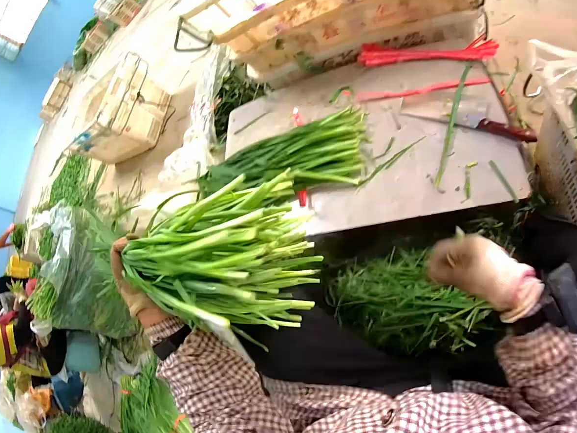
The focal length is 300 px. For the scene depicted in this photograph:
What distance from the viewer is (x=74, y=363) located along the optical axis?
1550 millimetres

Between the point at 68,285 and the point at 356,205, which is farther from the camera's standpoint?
the point at 68,285

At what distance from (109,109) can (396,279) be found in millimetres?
1511

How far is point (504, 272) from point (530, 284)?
1.45 inches

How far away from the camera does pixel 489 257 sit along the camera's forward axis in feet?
0.91

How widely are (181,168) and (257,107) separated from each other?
31.6cm

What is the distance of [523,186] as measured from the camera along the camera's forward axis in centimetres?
41.1

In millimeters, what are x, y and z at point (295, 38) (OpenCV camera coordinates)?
(10, -437, 643)

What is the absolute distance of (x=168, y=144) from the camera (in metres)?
1.62

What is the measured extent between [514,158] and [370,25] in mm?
448

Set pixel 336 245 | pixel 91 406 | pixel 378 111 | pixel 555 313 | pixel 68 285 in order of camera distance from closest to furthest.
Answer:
1. pixel 555 313
2. pixel 378 111
3. pixel 336 245
4. pixel 68 285
5. pixel 91 406

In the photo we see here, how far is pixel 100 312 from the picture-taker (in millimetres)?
1088

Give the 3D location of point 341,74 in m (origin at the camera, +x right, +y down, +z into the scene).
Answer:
(0.132, -0.368, 0.705)

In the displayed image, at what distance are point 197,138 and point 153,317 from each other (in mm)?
701

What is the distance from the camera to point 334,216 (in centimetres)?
57.0

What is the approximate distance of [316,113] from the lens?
673mm

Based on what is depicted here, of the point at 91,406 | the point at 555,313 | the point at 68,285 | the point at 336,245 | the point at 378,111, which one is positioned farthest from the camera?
the point at 91,406

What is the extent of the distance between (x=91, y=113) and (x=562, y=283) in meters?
2.36

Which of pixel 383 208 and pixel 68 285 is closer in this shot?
pixel 383 208

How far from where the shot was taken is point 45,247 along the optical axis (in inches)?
80.84

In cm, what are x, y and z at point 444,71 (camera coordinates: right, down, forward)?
(34.3, -33.5, 55.2)

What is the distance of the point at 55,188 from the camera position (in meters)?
2.25
